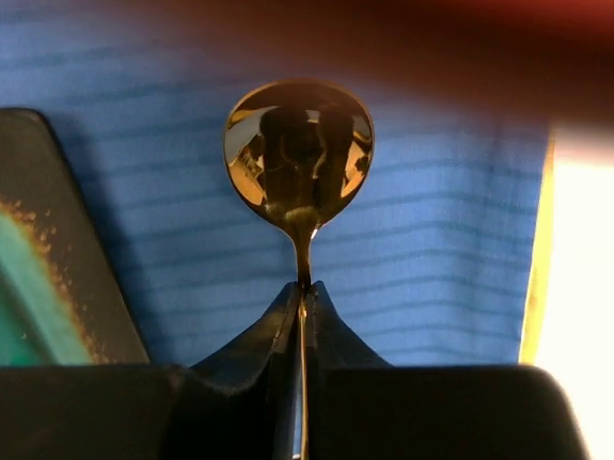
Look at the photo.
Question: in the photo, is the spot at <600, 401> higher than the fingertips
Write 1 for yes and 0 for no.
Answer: 0.

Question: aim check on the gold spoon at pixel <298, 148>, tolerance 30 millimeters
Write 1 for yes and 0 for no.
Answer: 0

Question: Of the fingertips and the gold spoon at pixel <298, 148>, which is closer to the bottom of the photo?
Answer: The fingertips are closer to the bottom edge than the gold spoon at pixel <298, 148>.

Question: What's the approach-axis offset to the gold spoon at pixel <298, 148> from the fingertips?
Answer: 1 centimeter forward.

